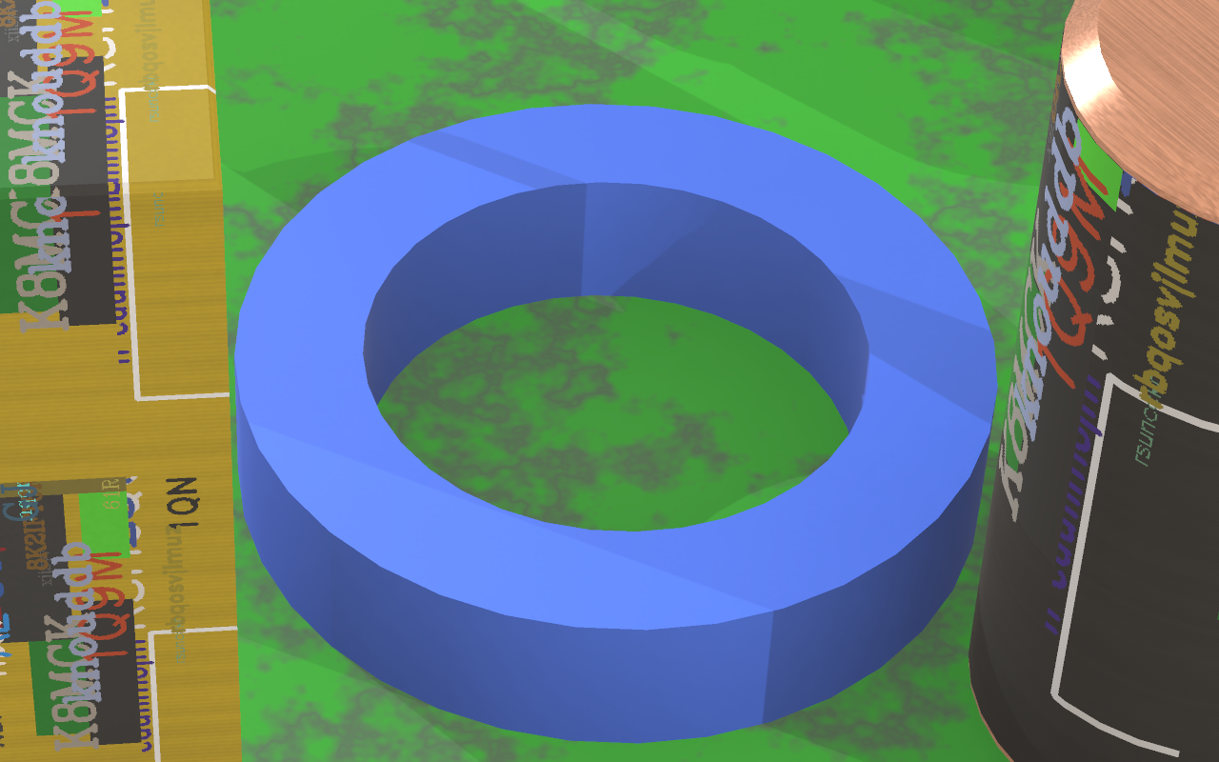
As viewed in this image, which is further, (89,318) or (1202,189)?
(1202,189)

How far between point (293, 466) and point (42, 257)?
184 millimetres

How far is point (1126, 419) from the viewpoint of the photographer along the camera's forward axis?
1.683 ft

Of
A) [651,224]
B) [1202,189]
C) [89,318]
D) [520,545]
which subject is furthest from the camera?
[651,224]

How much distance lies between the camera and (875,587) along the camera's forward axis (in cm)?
57.3

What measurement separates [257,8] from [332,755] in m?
0.171

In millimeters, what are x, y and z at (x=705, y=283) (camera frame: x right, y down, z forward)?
(15, -16, 638)

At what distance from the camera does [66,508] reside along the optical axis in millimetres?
422

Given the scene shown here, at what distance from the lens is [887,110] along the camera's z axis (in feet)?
2.232

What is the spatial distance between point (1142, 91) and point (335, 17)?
0.230 meters

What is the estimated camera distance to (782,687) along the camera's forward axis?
0.575 meters

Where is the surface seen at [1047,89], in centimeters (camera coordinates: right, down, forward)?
(7.5, -5.0, 68.6)

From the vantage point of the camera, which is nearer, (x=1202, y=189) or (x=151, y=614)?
(x=151, y=614)

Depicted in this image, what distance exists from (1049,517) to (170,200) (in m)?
0.179

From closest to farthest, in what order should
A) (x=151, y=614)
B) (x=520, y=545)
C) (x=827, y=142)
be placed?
(x=151, y=614) < (x=520, y=545) < (x=827, y=142)

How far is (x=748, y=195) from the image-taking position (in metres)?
0.626

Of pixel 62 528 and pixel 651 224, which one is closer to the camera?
pixel 62 528

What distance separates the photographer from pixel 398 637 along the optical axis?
0.573 meters

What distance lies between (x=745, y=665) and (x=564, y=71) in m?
0.151

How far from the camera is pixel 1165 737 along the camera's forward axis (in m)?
0.545

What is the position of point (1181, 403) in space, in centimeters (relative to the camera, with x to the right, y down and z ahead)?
(7.2, 0.3, 50.5)

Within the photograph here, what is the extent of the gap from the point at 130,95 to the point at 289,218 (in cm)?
25.1

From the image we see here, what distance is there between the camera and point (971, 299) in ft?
2.005
